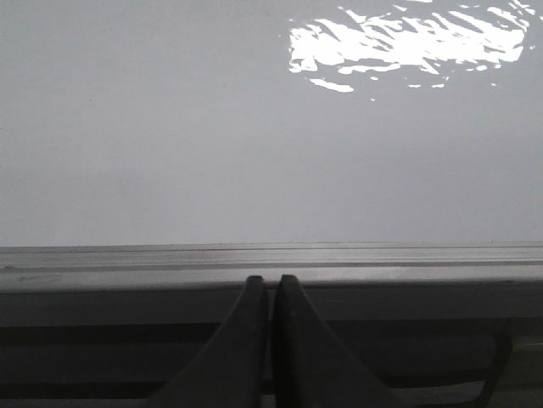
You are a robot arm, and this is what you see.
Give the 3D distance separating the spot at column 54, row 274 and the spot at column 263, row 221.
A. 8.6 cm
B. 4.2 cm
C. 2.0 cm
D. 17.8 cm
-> A
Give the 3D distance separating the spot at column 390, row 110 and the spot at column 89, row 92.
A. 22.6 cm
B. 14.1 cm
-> B
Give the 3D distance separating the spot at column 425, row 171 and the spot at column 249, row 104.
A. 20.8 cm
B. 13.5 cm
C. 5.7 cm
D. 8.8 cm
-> D
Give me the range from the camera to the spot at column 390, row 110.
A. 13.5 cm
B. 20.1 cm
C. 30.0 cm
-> B
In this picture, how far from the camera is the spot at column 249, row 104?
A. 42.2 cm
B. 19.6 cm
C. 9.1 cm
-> B
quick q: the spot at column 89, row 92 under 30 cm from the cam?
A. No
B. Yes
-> B
